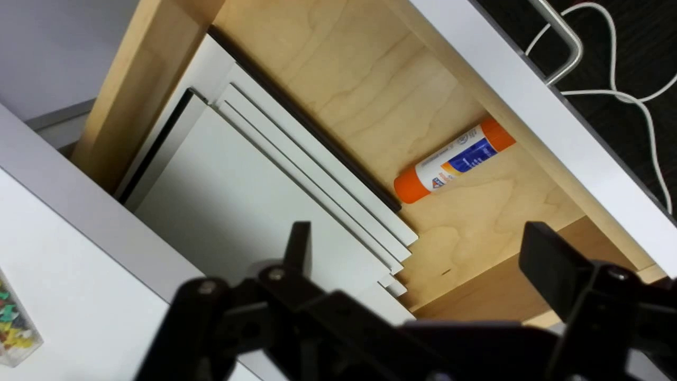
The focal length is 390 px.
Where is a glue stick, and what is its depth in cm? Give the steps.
Position in the image: (485, 141)
Edge pixels: (443, 147), (460, 174)
Size in pixels = √((460 − 443)² + (174 − 147)²) = 32 px
Real size ≈ 2.4 cm
Distance from the camera = focal length × real size / size in pixels = 390 × 2.4 / 32 = 29.2 cm
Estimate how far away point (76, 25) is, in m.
0.424
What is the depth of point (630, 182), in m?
0.190
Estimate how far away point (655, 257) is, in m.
0.200
